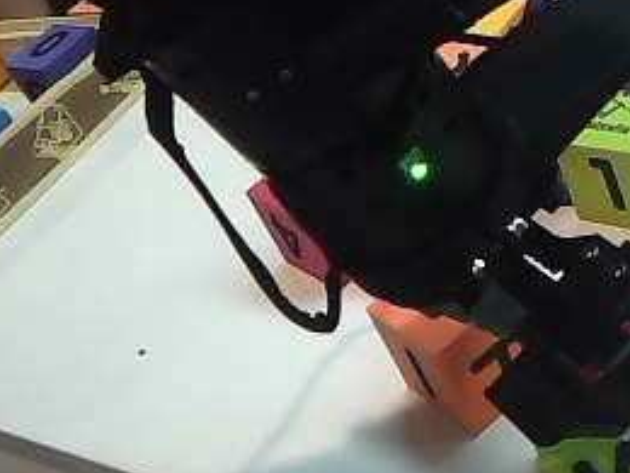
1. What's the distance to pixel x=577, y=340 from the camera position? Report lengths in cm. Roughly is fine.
The depth is 28 centimetres.
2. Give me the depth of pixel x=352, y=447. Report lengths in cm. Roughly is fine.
Pixel x=352, y=447 sits about 47 centimetres away.
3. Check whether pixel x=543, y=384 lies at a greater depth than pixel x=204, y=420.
no
